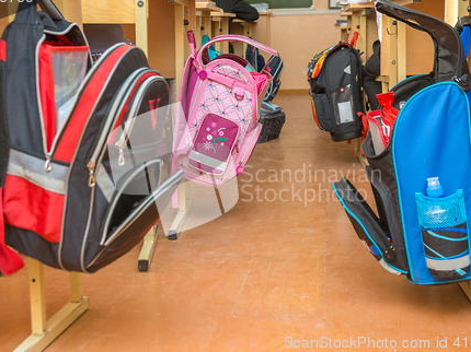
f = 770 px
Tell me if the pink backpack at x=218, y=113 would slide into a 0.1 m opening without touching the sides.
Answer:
No
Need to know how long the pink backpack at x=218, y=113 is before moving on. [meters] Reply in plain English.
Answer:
Around 0.40 m long.
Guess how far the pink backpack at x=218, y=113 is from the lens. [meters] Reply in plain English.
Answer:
Approximately 2.04 m.
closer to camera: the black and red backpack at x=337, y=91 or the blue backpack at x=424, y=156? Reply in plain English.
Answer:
Should be the blue backpack.
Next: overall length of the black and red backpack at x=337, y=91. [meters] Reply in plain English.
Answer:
Around 0.34 m long.
